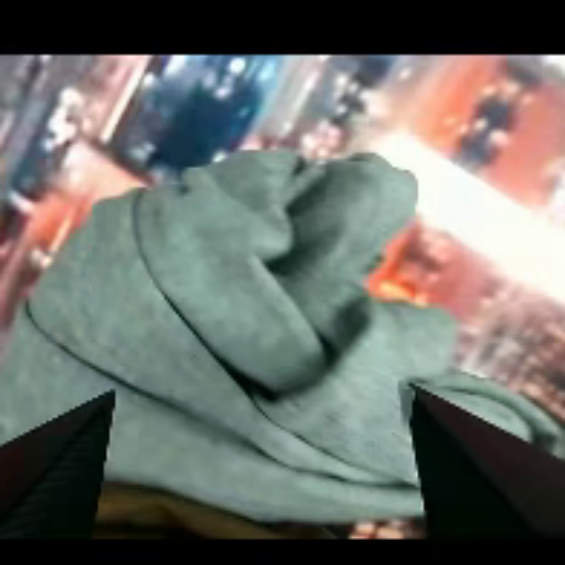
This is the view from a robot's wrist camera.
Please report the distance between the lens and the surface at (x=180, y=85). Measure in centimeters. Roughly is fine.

Approx. 29 cm

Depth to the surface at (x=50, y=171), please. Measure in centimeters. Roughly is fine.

Approx. 28 cm

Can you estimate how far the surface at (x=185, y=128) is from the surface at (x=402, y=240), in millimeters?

Approx. 105 mm

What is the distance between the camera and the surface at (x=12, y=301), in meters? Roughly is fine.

Approx. 0.29 m

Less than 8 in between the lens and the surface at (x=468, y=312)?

Nope

